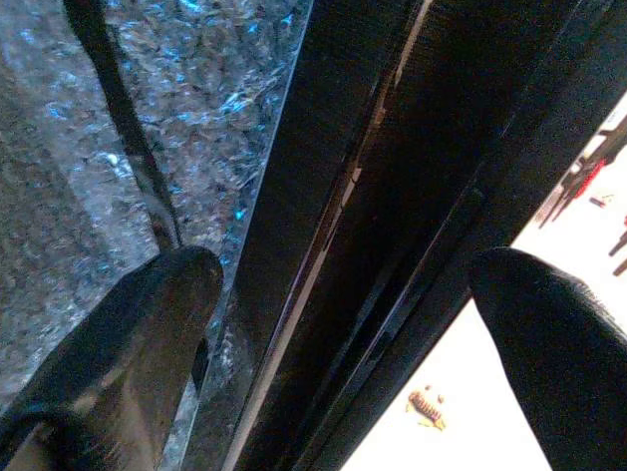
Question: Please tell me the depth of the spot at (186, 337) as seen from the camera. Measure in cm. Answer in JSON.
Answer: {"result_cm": 8.1}

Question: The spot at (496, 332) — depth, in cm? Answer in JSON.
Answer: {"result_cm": 8.9}

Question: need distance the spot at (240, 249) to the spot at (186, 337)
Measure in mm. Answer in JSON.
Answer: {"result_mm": 44}

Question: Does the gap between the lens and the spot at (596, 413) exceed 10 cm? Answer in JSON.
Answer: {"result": false}

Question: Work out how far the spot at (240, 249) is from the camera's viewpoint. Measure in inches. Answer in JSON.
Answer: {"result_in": 4.8}

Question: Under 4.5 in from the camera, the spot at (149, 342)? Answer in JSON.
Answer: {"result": true}

